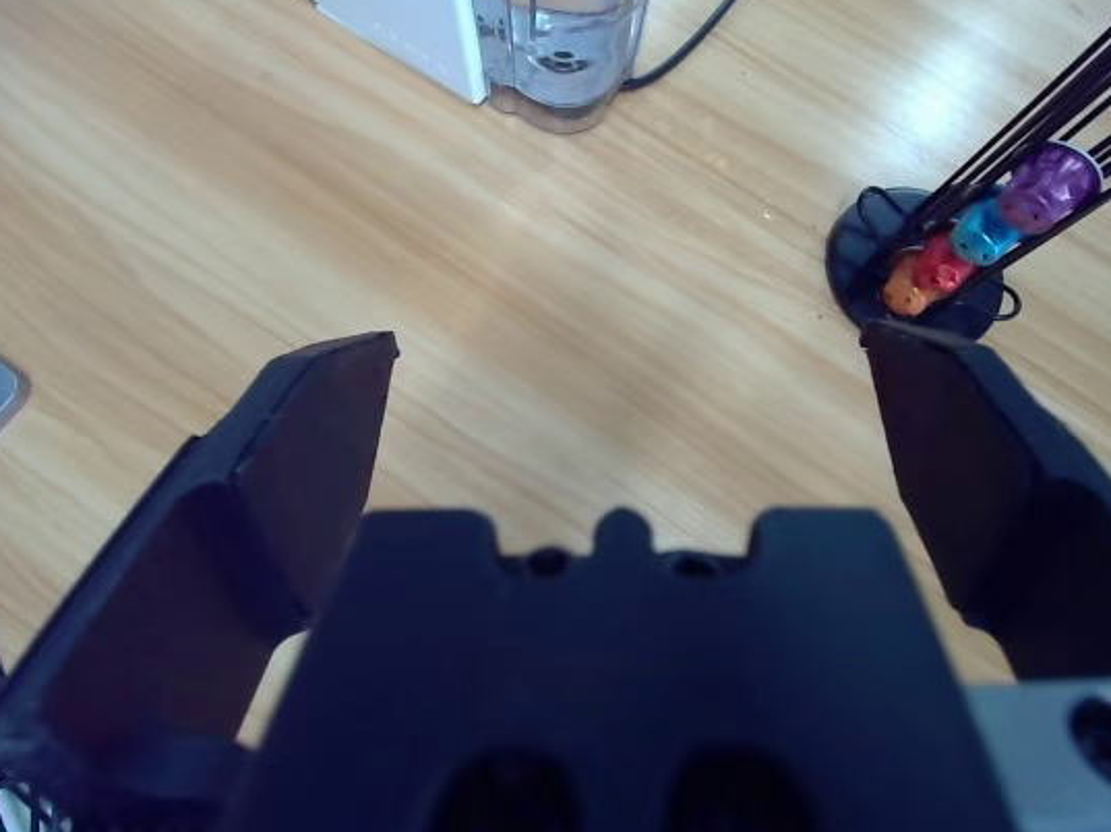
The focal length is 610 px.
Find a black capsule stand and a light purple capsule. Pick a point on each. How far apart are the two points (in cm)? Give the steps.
Black capsule stand: pixel (867, 224), depth ≈ 37.6 cm
Light purple capsule: pixel (1056, 181), depth ≈ 24.3 cm
Gap across the image ≈ 2.6 cm
Depth gap = 37.6 - 24.3 = 13.3 cm
Total distance = √(gap across the image² + depth gap²) = √(2.6² + 13.3²) = 13.6 cm
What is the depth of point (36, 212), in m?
0.34
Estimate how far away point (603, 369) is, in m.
0.35
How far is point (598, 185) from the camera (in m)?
0.38
